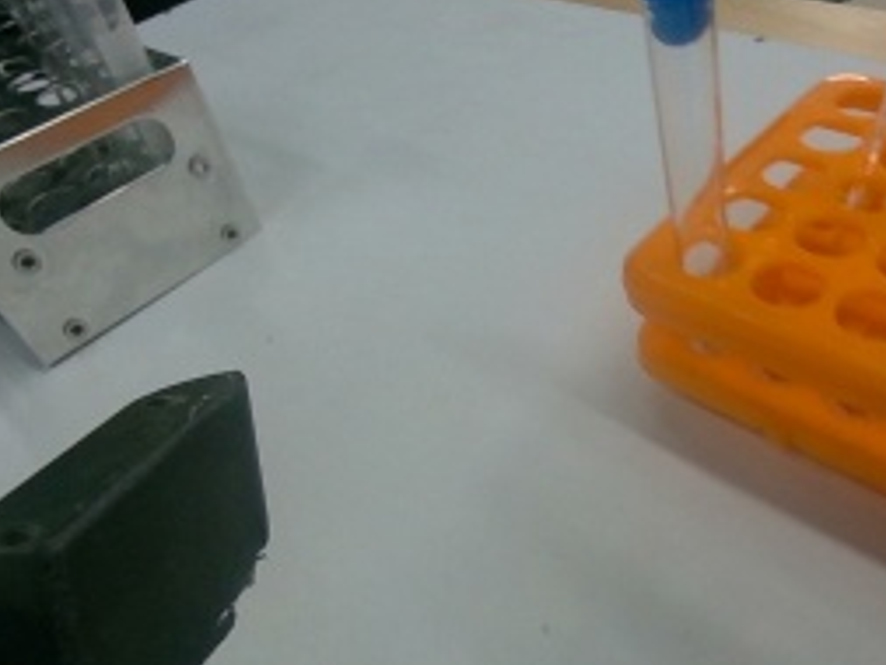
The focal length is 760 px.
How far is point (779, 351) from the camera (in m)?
0.18
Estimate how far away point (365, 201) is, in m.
0.33
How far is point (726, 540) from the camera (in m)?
0.20
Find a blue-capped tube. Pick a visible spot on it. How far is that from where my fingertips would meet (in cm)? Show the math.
Where the fingertips would meet: at (612, 453), depth ≈ 11.2 cm
Blue-capped tube: at (695, 68), depth ≈ 15.9 cm
Forward = object depth - fingertip depth = 15.9 - 11.2 = 4.7 cm
Right of the fingertips ≈ 2.1 cm
Down from the fingertips ≈ -7.8 cm
Distance = √(forward² + right² + down²) = √(4.7² + 2.1² + (-7.8)²) = 9.3 cm
